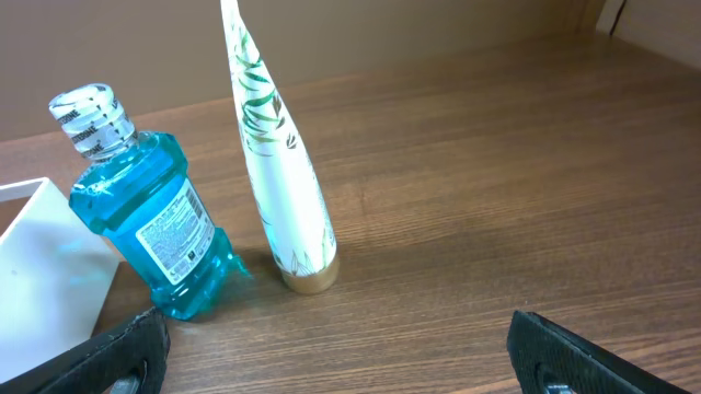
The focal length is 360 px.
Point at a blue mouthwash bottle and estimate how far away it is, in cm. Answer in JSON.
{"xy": [148, 208], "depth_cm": 22.0}
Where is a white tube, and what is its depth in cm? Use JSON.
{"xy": [274, 164], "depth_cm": 20.6}
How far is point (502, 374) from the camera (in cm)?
22.0
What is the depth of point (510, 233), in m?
0.302
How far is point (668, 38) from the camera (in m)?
0.507
